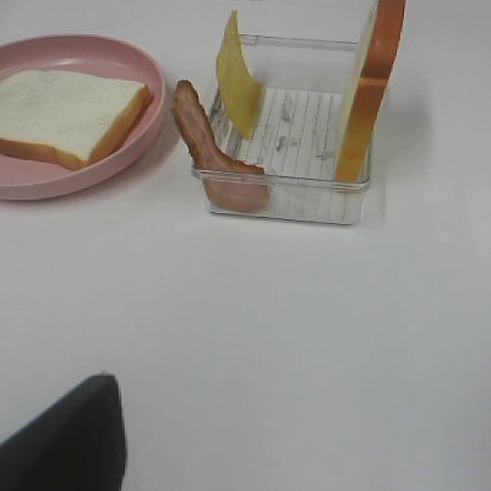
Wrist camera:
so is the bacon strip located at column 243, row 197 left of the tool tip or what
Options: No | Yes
Yes
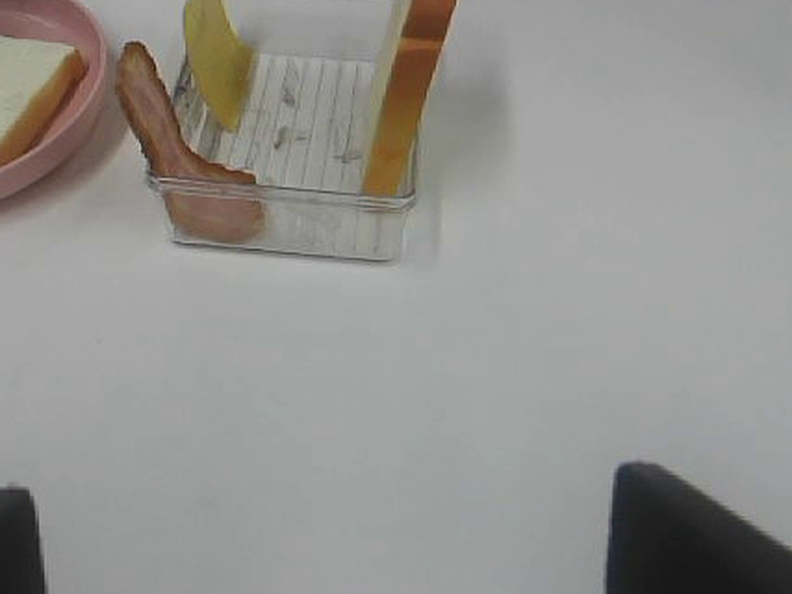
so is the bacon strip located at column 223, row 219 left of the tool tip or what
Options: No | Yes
Yes
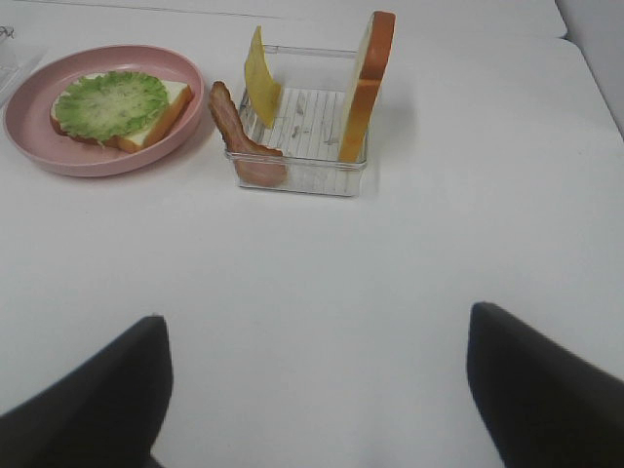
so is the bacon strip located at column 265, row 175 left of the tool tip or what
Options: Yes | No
Yes
